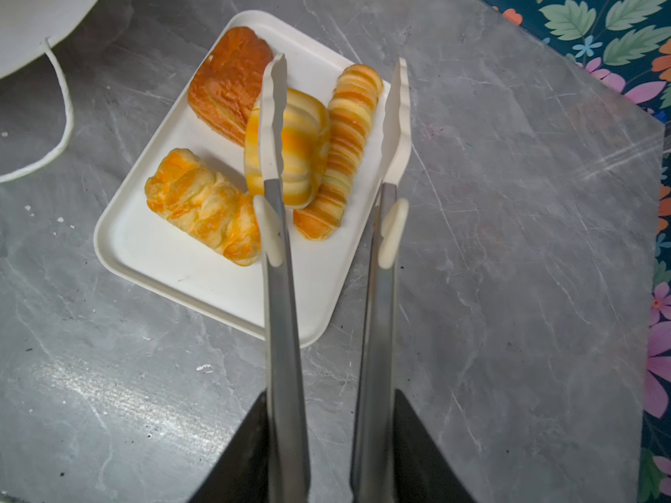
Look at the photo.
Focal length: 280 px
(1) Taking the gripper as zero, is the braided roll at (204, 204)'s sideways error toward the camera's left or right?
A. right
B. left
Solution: B.
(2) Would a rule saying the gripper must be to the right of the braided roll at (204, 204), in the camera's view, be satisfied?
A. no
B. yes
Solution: B.
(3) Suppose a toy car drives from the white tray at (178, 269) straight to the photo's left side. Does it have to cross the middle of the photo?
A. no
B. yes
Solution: A.
